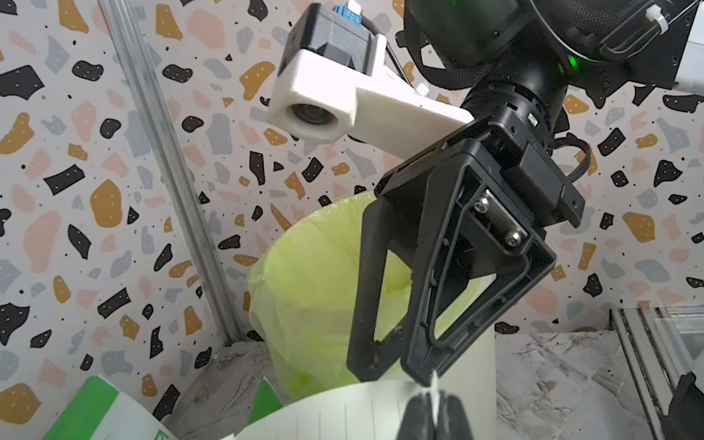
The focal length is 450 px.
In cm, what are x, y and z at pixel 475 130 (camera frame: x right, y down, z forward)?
(5.9, -3.9, 20.2)

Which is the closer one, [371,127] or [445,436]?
[445,436]

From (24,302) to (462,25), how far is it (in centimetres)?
63.5

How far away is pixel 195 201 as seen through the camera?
873mm

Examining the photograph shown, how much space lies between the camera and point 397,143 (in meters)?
0.239

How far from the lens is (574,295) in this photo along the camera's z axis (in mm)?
749

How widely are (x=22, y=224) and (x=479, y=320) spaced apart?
0.640 metres

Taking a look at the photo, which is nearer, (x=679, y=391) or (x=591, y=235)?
(x=679, y=391)

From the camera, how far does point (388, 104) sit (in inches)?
8.25

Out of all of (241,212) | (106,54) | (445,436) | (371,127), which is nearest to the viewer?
(445,436)

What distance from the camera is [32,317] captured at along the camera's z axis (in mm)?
653

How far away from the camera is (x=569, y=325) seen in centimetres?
77.5

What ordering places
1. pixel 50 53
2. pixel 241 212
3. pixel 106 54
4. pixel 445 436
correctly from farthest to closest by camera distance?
pixel 241 212
pixel 106 54
pixel 50 53
pixel 445 436

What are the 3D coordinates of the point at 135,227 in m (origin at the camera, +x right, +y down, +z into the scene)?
(-0.328, 0.004, 0.790)

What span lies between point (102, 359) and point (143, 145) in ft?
0.992

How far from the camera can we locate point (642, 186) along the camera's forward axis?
0.638 metres

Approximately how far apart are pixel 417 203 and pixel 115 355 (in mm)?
673

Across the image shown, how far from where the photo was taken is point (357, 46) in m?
0.192

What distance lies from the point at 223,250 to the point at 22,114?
37.3cm

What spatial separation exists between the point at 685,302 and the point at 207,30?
2.952 ft

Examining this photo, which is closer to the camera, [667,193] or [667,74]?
[667,74]

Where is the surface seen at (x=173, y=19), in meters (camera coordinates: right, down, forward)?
(-0.271, -0.299, 0.741)

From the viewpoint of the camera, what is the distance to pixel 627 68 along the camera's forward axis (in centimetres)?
23.1
